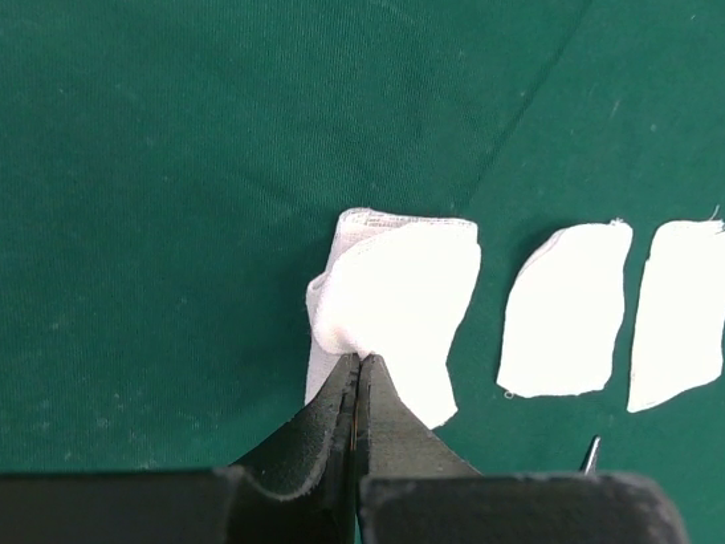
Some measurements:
**Question:** Which is further into the scene, the surface at column 659, row 227 or the surface at column 418, row 12?
(A) the surface at column 418, row 12
(B) the surface at column 659, row 227
**Answer:** (B)

**Question:** Distance from the surface at column 563, row 157 to the surface at column 418, row 12?
(A) 4.4cm
(B) 2.0cm
(C) 3.0cm
(D) 6.5cm
**Answer:** (D)

**Question:** Give me the range from the camera to the surface at column 101, row 11.
(A) 6.3cm
(B) 12.0cm
**Answer:** (B)

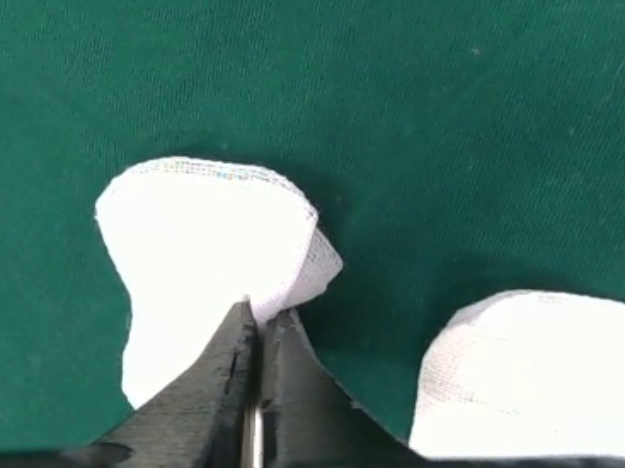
**Question:** Which is further into the scene, the surface at column 36, row 307 or the surface at column 142, row 152?
(A) the surface at column 36, row 307
(B) the surface at column 142, row 152
**Answer:** (A)

**Question:** Distance from the surface at column 142, row 152 to the surface at column 404, row 286?
(A) 4.3cm
(B) 6.2cm
(C) 13.2cm
(D) 9.1cm
**Answer:** (B)

**Question:** Give me the range from the camera to the surface at column 399, row 63.
(A) 7.0cm
(B) 4.1cm
(C) 2.4cm
(D) 12.0cm
**Answer:** (D)

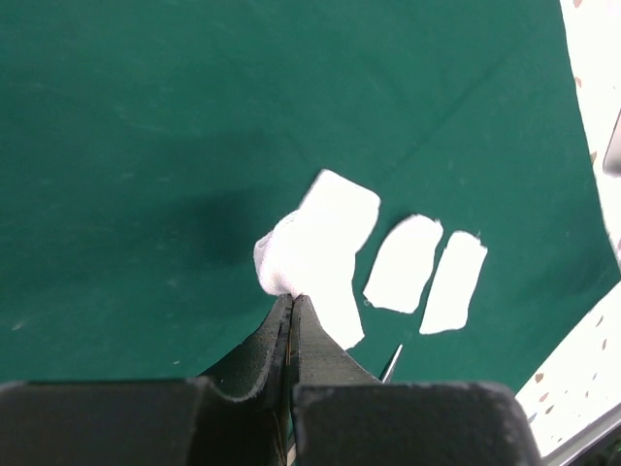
**Question:** Which is further into the scene, the surface at column 415, row 197 or the surface at column 241, row 312?
(A) the surface at column 241, row 312
(B) the surface at column 415, row 197
**Answer:** (B)

**Question:** Distance from the surface at column 415, row 197 to the surface at column 455, row 348?
(A) 14.6cm
(B) 31.7cm
**Answer:** (A)

**Question:** Give me the range from the camera to the surface at column 356, row 166.
(A) 21.9cm
(B) 11.3cm
(C) 5.9cm
(D) 42.3cm
**Answer:** (A)

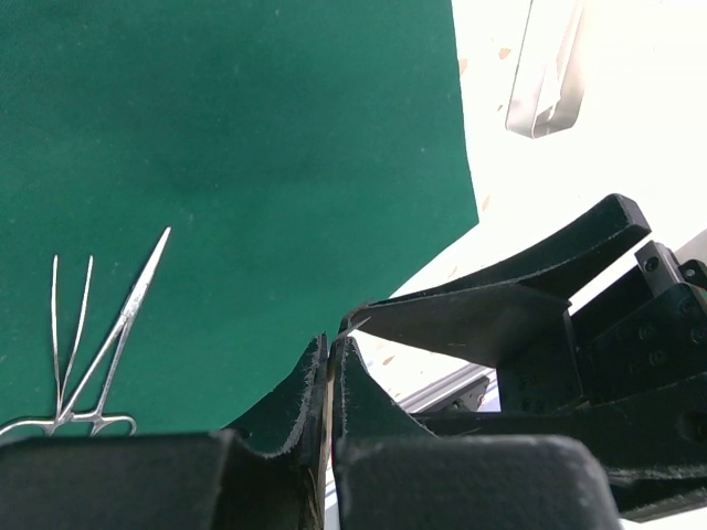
**Question:** Which is further into the scene, the surface at column 320, row 123 or the surface at column 593, row 375?
(A) the surface at column 593, row 375
(B) the surface at column 320, row 123
**Answer:** (B)

**Question:** Distance from the surface at column 491, row 358 to the surface at column 524, row 282?
(A) 2.6cm
(B) 21.0cm
(C) 10.4cm
(D) 5.2cm
**Answer:** (D)

**Question:** Give me the range from the camera to the surface at column 270, row 25.
(A) 22.2cm
(B) 10.1cm
**Answer:** (A)

